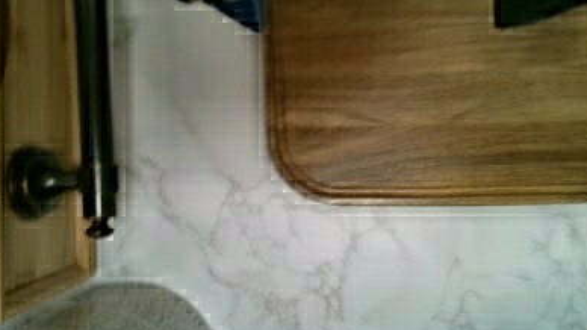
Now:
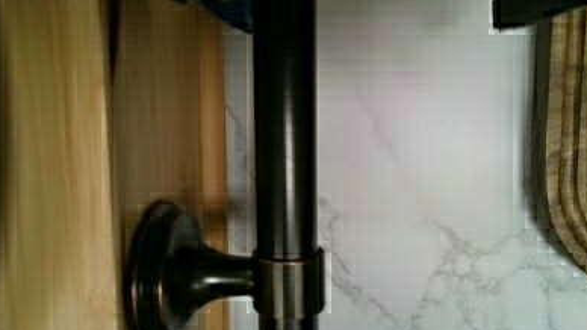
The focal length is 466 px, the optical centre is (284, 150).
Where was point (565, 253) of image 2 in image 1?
[295, 186]
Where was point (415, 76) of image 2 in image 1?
[204, 86]
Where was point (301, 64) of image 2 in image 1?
[102, 67]
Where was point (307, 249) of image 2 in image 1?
[106, 159]
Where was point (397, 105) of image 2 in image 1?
[195, 103]
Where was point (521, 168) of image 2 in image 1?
[266, 137]
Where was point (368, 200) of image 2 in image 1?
[181, 162]
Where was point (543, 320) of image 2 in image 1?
[287, 229]
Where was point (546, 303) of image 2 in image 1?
[288, 218]
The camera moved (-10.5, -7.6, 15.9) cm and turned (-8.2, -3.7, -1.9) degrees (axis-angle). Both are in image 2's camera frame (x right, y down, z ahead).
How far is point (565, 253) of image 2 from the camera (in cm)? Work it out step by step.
Match in image 1: (295, 186)
Lens distortion: small
Corrected for the turn = (295, 186) rotated by (8.2, 3.7, 1.9) degrees = (325, 120)
Shift in x = 325 - 565 = -240 px
Pixels from centre = 325 - 284 = 41 px
Depth = (focal length · move right - pixels from centre · move ahead) / shift = (466 · (-10.5) - 41 · 15.9) / (-240) = (-4893 - 651.9) / (-240) = -5544.9 / (-240) = 23.1 cm
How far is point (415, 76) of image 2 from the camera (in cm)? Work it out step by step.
Match in image 1: (204, 86)
Lens distortion: small
Corrected for the turn = (204, 86) rotated by (8.2, 3.7, 1.9) degrees = (236, 15)
Shift in x = 236 - 415 = -179 px
Pixels from centre = 236 - 284 = -48 px
Depth = (focal length · move right - pixels from centre · move ahead) / shift = (466 · (-10.5) - (-48) · 15.9) / (-179) = (-4893 - (-763.2)) / (-179) = -4129.8 / (-179) = 23.1 cm
